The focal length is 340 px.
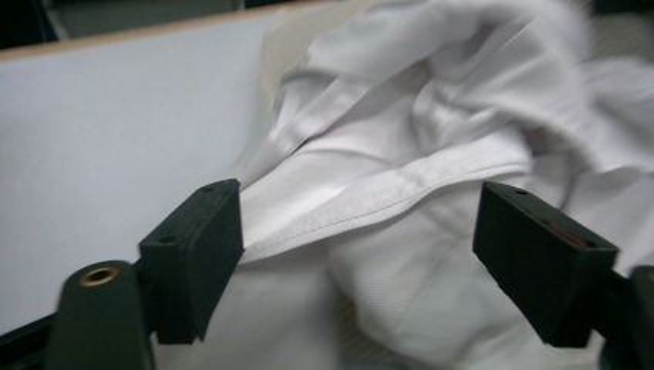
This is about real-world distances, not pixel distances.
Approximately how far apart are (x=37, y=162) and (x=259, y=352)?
0.643 ft

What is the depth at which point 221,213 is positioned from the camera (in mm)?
79

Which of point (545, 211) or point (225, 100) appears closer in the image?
point (545, 211)

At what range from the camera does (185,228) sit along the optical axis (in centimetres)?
6.9

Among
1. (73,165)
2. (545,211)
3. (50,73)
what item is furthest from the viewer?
(50,73)

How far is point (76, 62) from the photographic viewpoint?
12.56 inches

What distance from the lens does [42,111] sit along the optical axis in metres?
0.26

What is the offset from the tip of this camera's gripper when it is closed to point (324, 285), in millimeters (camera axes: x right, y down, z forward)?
(-11, 42, 48)

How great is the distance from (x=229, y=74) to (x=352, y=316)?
0.856 feet

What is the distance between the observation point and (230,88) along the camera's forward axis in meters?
0.30

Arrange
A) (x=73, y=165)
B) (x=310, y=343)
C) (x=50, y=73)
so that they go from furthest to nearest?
(x=50, y=73) > (x=73, y=165) > (x=310, y=343)

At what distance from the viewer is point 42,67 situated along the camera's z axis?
308mm

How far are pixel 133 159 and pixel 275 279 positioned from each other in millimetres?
136

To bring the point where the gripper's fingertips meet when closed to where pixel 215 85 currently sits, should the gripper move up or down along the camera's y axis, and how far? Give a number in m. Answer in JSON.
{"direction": "up", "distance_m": 0.097}

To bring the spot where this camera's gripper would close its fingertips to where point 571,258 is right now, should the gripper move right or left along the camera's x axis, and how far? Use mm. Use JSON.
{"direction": "right", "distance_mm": 36}

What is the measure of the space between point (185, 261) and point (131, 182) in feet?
0.56

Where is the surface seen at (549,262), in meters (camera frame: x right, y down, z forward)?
(0.046, 0.016, 0.068)

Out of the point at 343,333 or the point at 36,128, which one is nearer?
the point at 343,333

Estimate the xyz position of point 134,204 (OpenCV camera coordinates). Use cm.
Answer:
(-11.1, 1.2, 19.3)

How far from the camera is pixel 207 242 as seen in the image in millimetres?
72

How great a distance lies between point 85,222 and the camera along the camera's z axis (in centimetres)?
18.2

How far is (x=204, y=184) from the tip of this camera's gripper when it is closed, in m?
0.13

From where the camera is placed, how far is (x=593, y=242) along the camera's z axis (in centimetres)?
6.4

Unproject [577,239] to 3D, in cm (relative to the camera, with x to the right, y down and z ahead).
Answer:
(5.0, 1.1, 6.5)

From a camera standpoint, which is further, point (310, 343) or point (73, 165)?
point (73, 165)

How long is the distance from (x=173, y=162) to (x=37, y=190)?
0.251 ft

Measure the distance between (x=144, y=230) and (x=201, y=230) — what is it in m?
0.13
